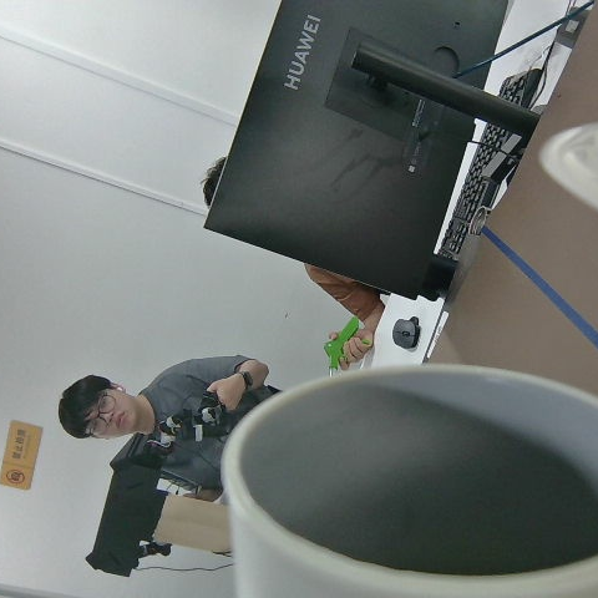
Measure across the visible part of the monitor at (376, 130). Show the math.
True size ~ 31.7 cm
Edges: (246, 101), (464, 150)
Size in pixels = sqrt((464 - 246)**2 + (150 - 101)**2) = 223 px
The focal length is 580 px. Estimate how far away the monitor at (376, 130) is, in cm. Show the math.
Depth = focal length * true size / size in pixels = 580 * 31.7 / 223 = 82.4 cm
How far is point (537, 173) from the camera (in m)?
0.664
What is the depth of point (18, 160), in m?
2.383
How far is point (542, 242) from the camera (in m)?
0.606
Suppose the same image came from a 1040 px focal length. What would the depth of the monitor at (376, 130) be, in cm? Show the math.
Depth = focal length * true size / size in pixels = 1040 * 31.7 / 223 = 147.8 cm
